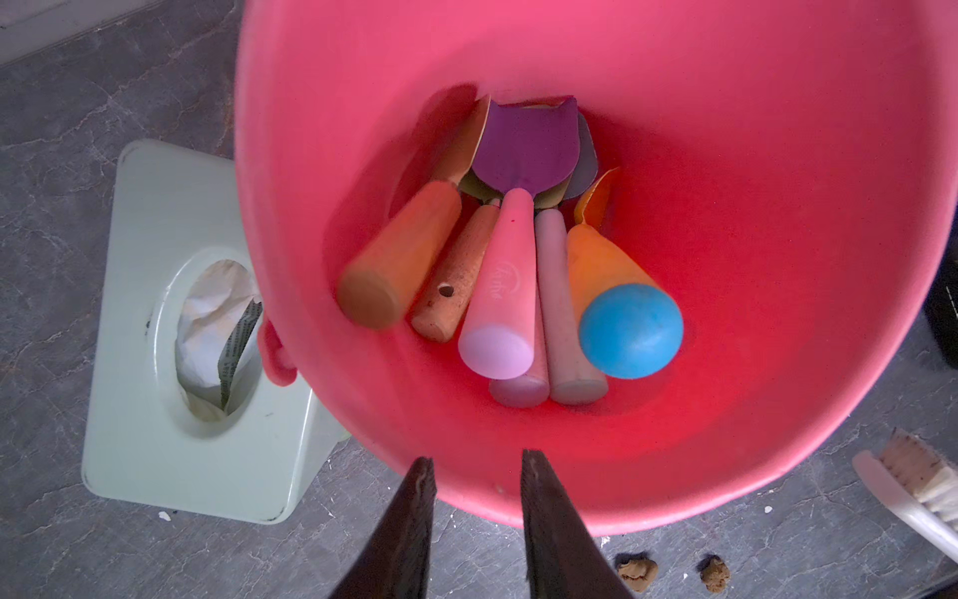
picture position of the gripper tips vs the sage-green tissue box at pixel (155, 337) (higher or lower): lower
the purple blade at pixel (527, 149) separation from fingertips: 0.140 metres
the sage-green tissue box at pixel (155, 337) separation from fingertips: 0.176 metres
